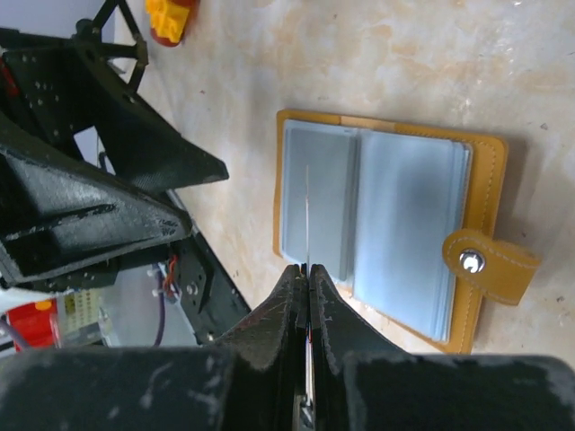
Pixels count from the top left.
- Give me the depth of the spot at (13,127). In centimeters, please. Round it. Don't use digits.
- Eighteen centimetres
- Is the spot at (438,92) more than 9.3 centimetres from where the picture was taken? Return a boolean.
- True
- Depth to the spot at (114,32), please. In centimeters, please. Round it. Don't use digits.
- Forty-four centimetres
- which is nearer, the spot at (255,151) or the spot at (374,228)
- The spot at (374,228)
- Using depth, how far is the spot at (114,32) from the spot at (13,127)? In centimeters, please. Round it. Don't use digits.
- Thirty-two centimetres
- I'd like the distance from the camera to the spot at (87,205). In centimeters, please. Round it. Don't use digits.
- Nineteen centimetres
- depth from camera for the spot at (402,219)
In centimeters, please. Round it. Don't use digits.
- Eighteen centimetres
